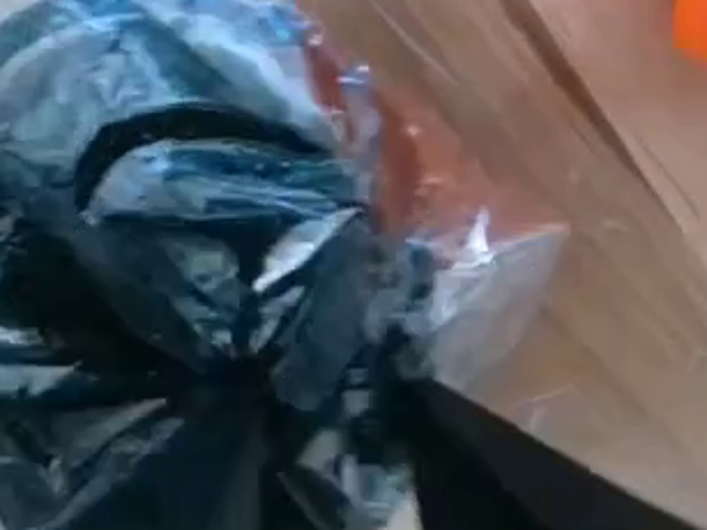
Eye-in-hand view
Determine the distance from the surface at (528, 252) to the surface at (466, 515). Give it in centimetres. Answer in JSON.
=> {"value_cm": 4}
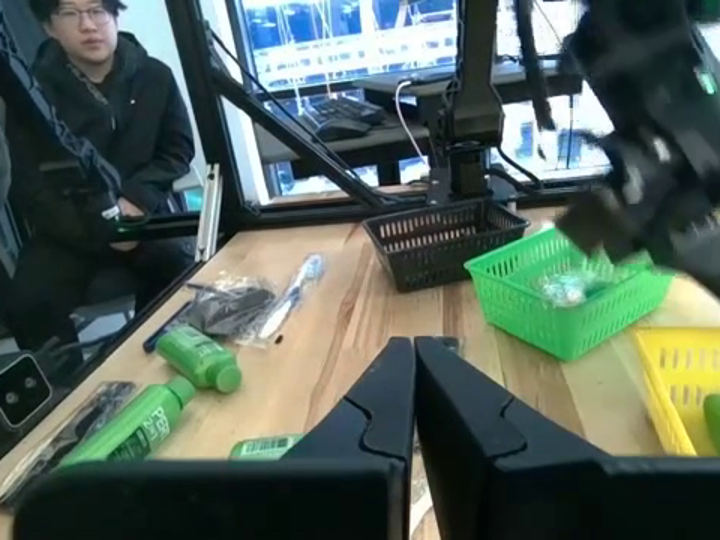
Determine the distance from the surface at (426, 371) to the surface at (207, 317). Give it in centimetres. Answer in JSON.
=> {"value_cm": 44}
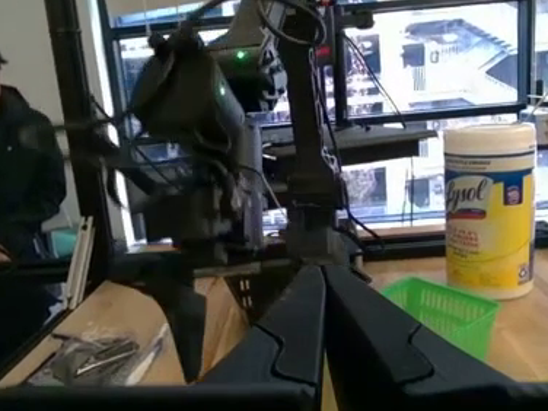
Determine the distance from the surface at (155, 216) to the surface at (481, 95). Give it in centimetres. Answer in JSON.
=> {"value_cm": 363}
